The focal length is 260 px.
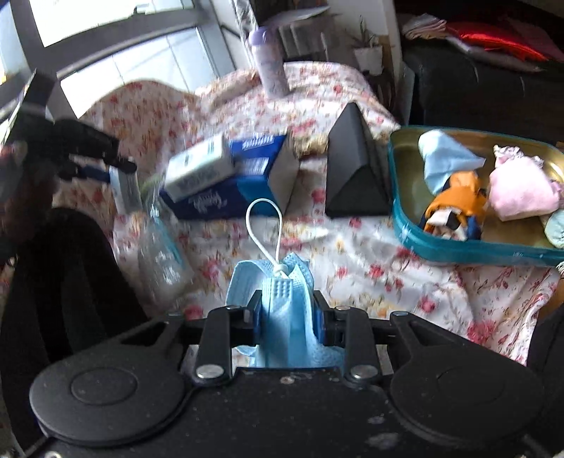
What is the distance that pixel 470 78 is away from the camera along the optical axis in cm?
69.5

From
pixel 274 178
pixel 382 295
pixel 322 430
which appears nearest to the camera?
pixel 322 430

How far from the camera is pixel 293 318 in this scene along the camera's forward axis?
0.11 metres

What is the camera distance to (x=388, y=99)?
1.12 m

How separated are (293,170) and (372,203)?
0.11m

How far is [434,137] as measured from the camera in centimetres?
25.1

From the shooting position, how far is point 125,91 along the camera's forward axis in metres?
0.45

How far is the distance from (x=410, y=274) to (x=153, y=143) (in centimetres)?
54.5

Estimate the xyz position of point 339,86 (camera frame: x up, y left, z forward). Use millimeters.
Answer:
(335, -114, 528)

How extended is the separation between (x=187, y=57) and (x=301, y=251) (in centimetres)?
158.4

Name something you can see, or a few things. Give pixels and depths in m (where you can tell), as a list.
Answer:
- orange soft toy [455,204]: 0.185 m
- bunched blue face mask [282,306]: 0.112 m
- pink pouch [522,186]
- clear plastic bag [158,246]
- light blue cloth [444,158]: 0.237 m
- black triangular case [352,172]: 0.222 m

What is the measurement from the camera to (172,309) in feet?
0.79

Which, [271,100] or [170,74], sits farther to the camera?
[170,74]

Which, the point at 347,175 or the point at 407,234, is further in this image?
the point at 347,175

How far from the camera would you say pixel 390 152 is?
276 millimetres

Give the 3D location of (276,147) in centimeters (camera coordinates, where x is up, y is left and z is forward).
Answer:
(9.2, 1.4, 27.4)

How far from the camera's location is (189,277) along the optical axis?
258 millimetres

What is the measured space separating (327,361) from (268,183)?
0.18 metres
